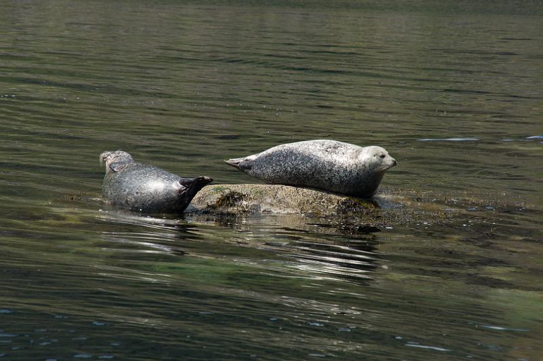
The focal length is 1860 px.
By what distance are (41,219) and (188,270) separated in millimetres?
3836

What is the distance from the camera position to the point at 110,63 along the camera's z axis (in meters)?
47.7

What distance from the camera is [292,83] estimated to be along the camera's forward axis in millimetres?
43562

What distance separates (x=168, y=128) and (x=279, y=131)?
6.48ft

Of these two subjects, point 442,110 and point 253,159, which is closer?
point 253,159

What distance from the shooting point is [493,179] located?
2373cm

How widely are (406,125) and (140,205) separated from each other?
15412 mm

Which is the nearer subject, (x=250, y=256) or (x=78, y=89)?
(x=250, y=256)

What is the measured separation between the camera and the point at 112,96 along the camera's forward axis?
36.8m

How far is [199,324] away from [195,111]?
23958mm

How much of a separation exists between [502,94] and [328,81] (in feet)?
14.9

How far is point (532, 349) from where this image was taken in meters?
10.0

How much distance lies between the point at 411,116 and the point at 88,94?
638 cm

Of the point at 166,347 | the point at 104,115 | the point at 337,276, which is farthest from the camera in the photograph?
the point at 104,115

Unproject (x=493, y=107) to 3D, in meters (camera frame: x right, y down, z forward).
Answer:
(4.60, -1.51, 38.50)

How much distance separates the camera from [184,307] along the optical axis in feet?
34.7

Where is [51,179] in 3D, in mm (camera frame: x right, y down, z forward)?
(-2454, -11, 20719)

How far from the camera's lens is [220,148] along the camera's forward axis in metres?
26.9

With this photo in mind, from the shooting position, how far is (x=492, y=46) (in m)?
67.2

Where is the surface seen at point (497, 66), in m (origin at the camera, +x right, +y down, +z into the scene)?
(6.65, -3.34, 54.66)

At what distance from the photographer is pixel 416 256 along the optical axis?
15.4 m

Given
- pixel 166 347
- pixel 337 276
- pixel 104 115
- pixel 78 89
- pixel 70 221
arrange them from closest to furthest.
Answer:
pixel 166 347 < pixel 337 276 < pixel 70 221 < pixel 104 115 < pixel 78 89

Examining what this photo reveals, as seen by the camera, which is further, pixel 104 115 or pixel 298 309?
pixel 104 115
